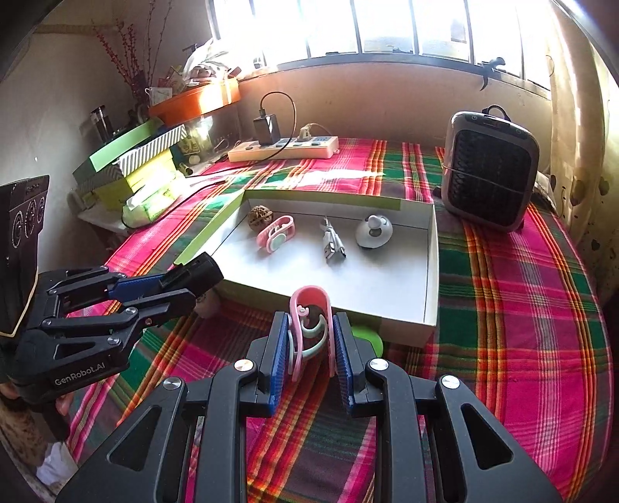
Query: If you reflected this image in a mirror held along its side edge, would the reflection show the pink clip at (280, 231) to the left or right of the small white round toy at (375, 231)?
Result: right
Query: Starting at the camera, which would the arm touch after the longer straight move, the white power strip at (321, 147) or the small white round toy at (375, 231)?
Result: the white power strip
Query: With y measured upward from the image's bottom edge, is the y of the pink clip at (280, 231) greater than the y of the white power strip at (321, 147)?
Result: no
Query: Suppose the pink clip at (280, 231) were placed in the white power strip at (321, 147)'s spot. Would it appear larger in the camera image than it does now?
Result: no
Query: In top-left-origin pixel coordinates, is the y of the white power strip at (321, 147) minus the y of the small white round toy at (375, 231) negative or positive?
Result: negative
